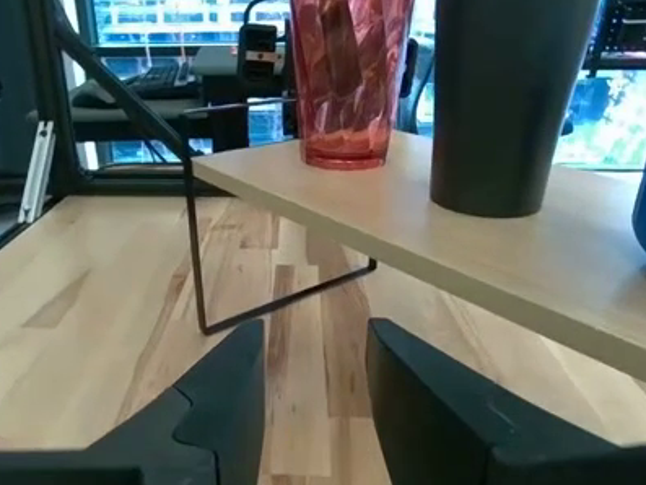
| line length the surface at 425,407 to the surface at 388,12 (inches) | 11.5 |
| closest between the surface at 588,178 and the surface at 414,228 | surface at 414,228 |
| depth excess of the surface at 388,12 over the surface at 445,26 (inches) | 2.3 |
| the surface at 277,49 camera distance (inches) | 21.3 |
| direct distance the surface at 414,228–the surface at 588,178 (inches) | 6.0 |
